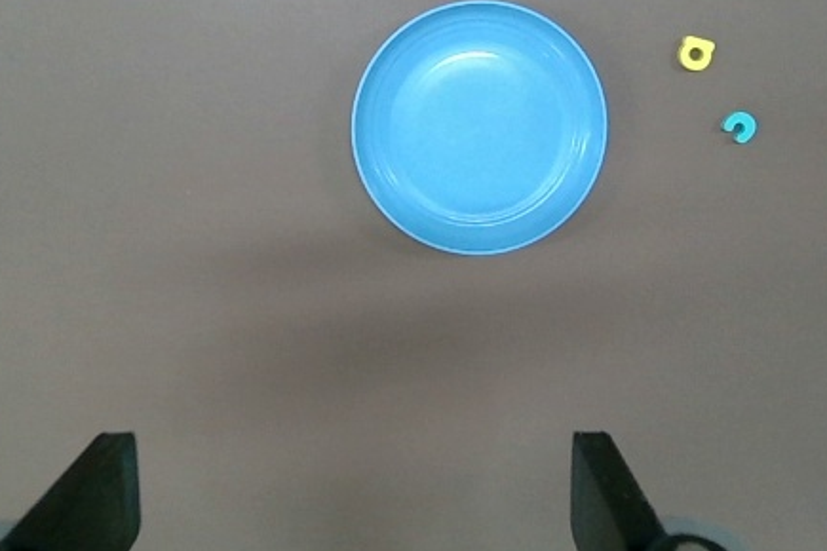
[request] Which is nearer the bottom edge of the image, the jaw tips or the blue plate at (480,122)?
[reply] the jaw tips
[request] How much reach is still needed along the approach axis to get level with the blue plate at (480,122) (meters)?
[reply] around 0.427 m
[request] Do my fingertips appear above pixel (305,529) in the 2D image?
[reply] yes
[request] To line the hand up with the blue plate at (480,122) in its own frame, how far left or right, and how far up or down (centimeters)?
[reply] 7.0 cm right / 6.2 cm up
